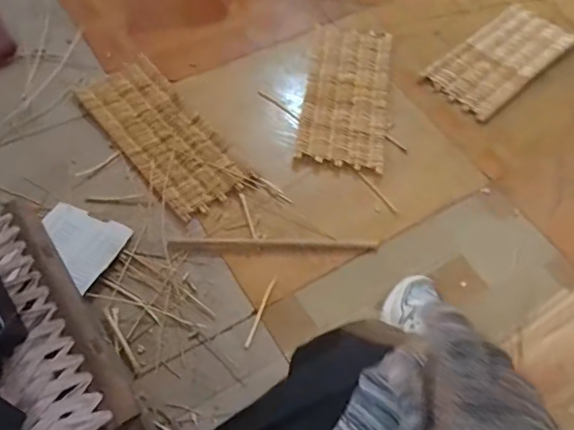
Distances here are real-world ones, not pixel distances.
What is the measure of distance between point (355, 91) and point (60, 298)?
0.940 metres

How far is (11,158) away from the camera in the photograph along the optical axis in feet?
3.665

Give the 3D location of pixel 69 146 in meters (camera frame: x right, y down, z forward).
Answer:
(-0.498, -0.157, 1.143)

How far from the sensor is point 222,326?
93.7 cm

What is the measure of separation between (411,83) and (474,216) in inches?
16.03

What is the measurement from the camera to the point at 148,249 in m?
1.009

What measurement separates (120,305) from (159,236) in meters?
0.166

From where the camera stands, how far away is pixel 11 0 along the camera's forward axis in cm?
139.8

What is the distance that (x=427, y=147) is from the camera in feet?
4.012

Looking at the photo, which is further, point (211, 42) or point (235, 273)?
point (211, 42)

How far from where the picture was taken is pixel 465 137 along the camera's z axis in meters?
1.243

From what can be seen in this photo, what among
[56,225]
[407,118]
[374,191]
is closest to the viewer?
[56,225]

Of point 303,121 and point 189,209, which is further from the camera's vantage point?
point 303,121

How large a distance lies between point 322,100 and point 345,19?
0.329 meters

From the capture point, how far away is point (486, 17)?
151.6cm

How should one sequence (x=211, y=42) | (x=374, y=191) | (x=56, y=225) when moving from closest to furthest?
(x=56, y=225)
(x=374, y=191)
(x=211, y=42)

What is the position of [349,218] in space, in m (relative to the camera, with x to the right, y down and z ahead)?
(0.132, 0.009, 1.089)

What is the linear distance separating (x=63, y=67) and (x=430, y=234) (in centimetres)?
99.3

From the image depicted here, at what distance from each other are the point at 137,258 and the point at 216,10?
2.698 feet

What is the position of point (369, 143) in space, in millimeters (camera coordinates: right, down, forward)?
(191, -165, 1207)

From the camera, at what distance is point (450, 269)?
1055mm

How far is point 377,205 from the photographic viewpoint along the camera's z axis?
1.111 meters
